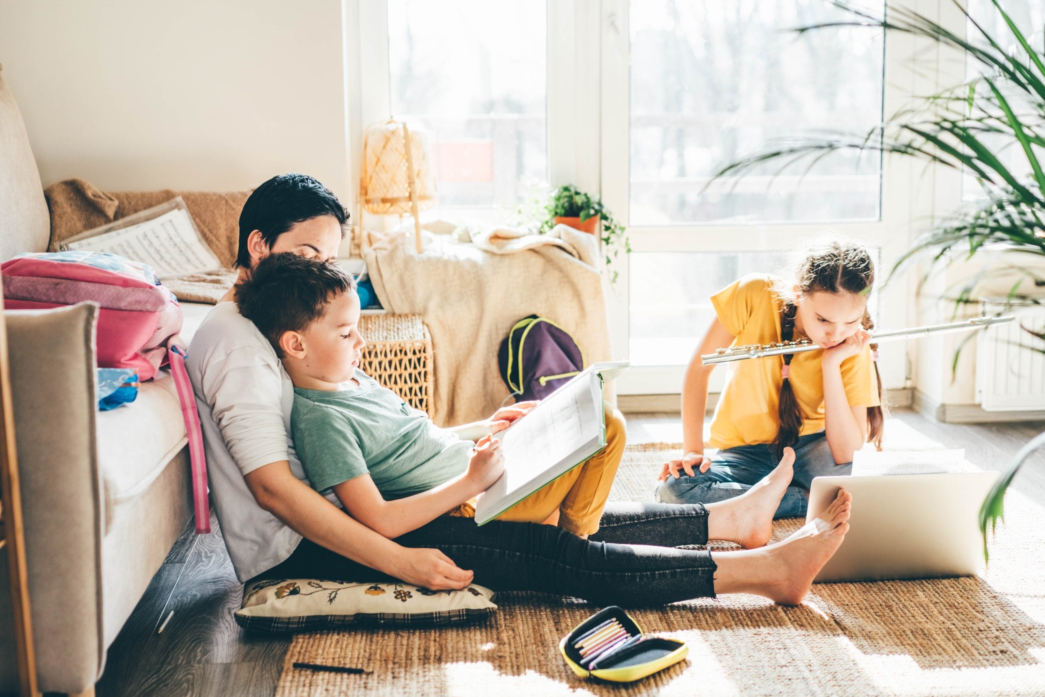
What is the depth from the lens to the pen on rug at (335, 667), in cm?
132.7
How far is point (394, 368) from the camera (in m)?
2.31
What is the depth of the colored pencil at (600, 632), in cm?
136.8
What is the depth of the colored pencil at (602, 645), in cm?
133.5
